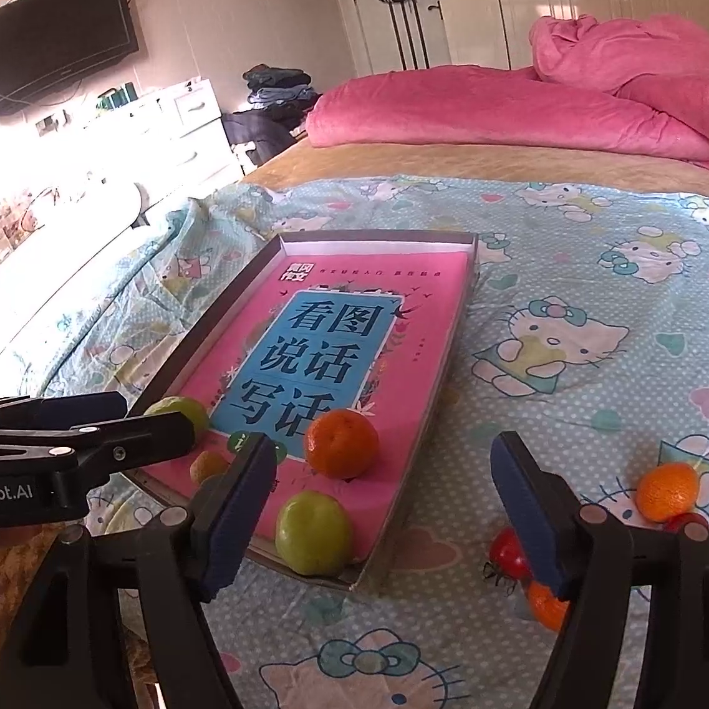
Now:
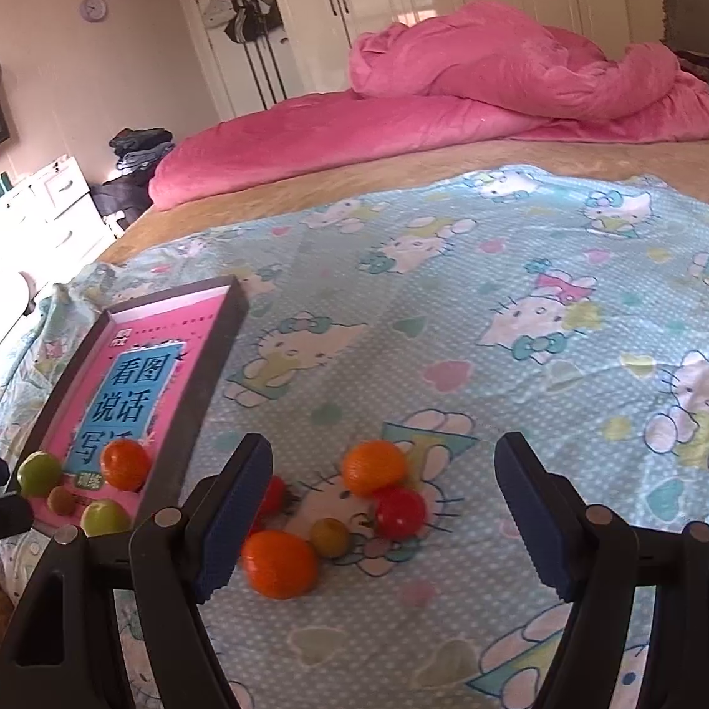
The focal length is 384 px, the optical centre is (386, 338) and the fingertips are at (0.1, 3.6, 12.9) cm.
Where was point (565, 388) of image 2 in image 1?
out of view
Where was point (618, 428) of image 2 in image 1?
out of view
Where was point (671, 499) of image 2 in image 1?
out of view
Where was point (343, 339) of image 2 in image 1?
[608, 339]
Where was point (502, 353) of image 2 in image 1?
out of view
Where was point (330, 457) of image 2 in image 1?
[614, 471]
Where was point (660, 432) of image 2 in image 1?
out of view
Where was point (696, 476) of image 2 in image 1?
out of view
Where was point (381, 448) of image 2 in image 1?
[687, 469]
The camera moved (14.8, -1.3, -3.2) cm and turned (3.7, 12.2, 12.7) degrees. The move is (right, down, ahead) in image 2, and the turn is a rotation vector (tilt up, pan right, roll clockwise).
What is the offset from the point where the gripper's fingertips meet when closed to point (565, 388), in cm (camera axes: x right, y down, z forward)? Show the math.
Match in image 1: out of view, so can't triangulate
Depth by eye ≈ 23.8 cm
Right of the camera ≈ 12.1 cm
Down from the camera ≈ 3.4 cm
From the fingertips = (right, down, depth) - fingertips = (12.1, 3.4, 23.8) - (0.1, 3.6, 12.9) = (12.0, -0.2, 10.9) cm
Between the fingers? no
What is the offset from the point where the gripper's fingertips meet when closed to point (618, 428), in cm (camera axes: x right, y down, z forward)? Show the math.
Match in image 1: out of view, so can't triangulate
Depth by eye ≈ 20.1 cm
Right of the camera ≈ 14.4 cm
Down from the camera ≈ 5.6 cm
From the fingertips = (right, down, depth) - fingertips = (14.4, 5.6, 20.1) - (0.1, 3.6, 12.9) = (14.3, 2.0, 7.2) cm
Between the fingers? no
